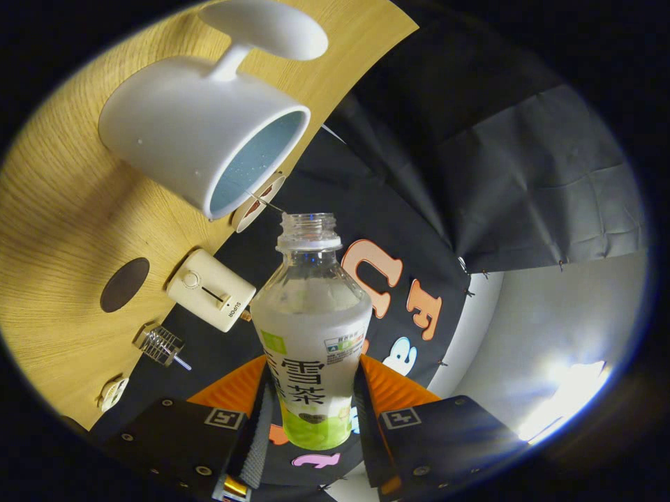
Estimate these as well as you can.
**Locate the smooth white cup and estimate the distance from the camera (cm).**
<198, 132>, 6.6 centimetres

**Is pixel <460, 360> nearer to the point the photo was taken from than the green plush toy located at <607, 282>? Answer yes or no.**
not found

